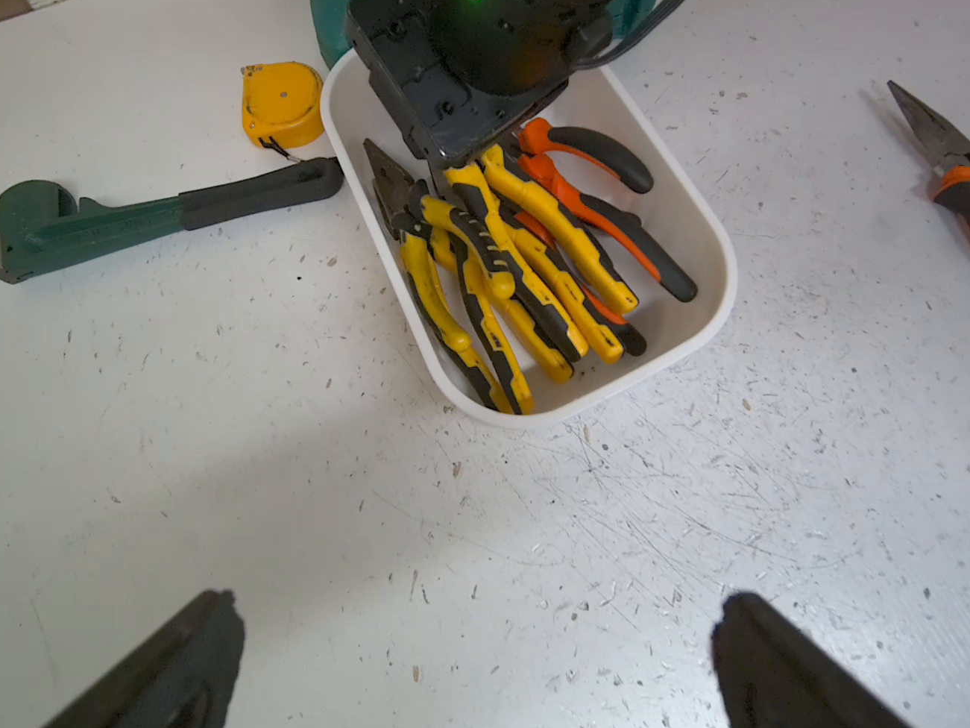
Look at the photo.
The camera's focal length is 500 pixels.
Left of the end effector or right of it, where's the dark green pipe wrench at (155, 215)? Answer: Left, that's it.
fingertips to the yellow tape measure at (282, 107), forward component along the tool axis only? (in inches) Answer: Approximately 12.4 inches.
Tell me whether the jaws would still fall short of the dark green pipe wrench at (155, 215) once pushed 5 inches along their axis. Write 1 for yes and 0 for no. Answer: 1
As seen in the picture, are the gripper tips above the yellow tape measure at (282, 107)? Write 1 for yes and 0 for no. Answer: 0.
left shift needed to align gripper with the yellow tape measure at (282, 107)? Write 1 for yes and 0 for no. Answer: 1
